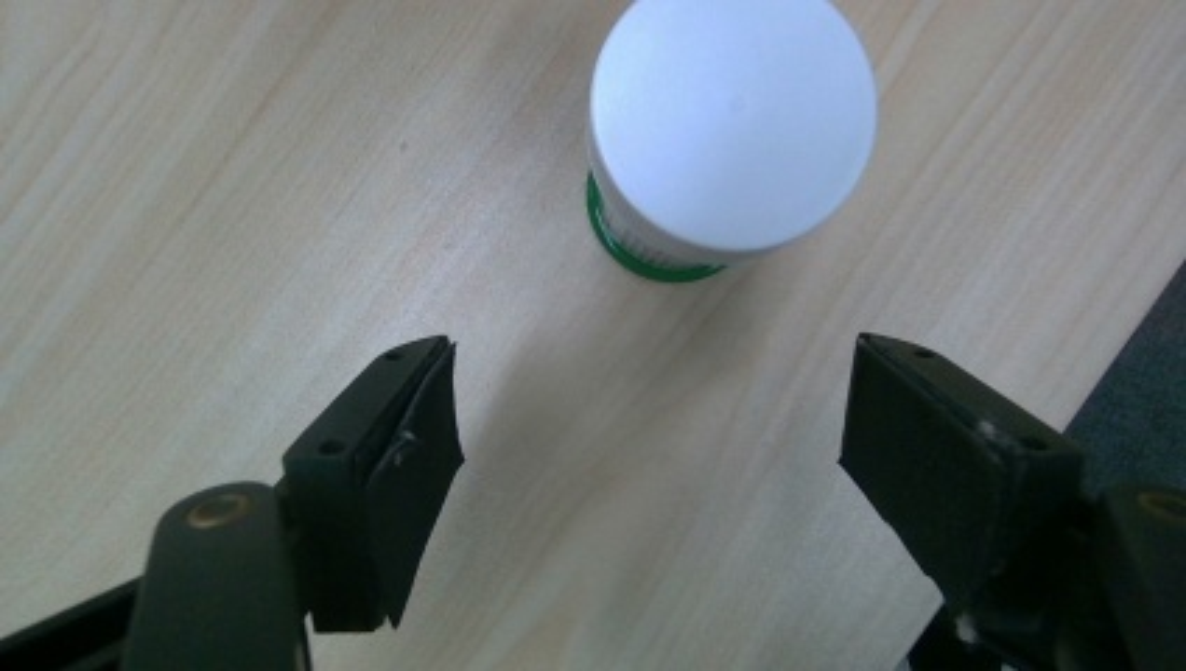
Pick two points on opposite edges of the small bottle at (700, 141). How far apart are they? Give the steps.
Real size ≈ 3.9 cm
Edge pixels: (588, 141), (871, 141)
Apparent size = 871 − 588 = 283 px
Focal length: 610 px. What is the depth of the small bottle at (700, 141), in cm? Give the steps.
Depth = focal length × real size / apparent size = 610 × 3.9 / 283 = 8.4 cm
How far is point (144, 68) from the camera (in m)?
0.133
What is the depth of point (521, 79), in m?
0.138
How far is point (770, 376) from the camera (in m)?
0.142
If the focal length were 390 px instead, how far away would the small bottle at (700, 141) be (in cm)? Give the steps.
Depth = focal length × real size / apparent size = 390 × 3.9 / 283 = 5.4 cm
